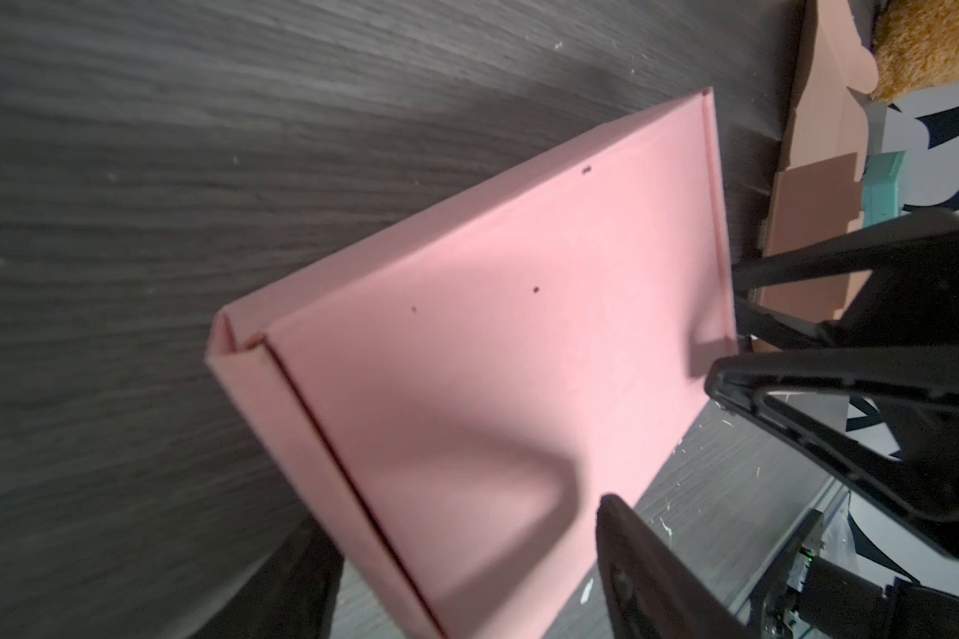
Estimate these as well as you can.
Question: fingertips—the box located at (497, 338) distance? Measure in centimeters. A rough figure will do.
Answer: 5 cm

